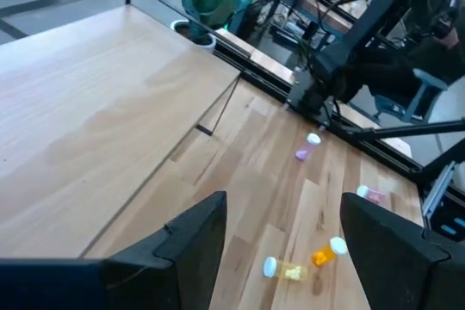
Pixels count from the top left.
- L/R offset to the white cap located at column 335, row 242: right by 9.8 centimeters
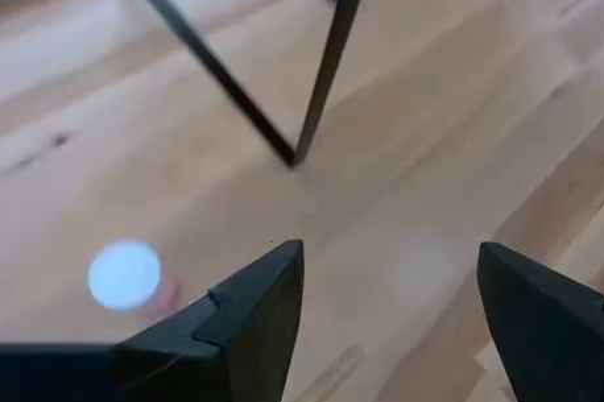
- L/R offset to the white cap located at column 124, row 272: left by 10.2 centimeters
